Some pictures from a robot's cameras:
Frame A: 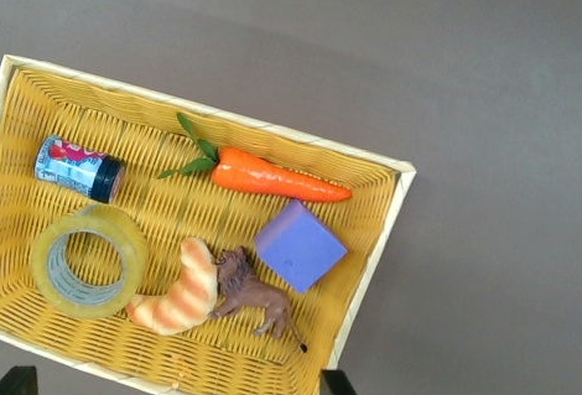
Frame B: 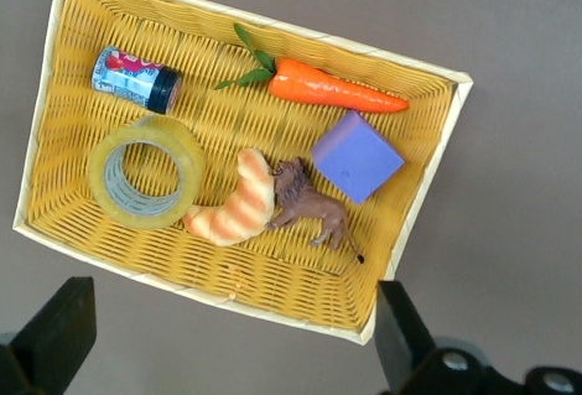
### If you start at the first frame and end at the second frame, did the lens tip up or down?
down

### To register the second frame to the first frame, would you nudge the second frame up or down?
down

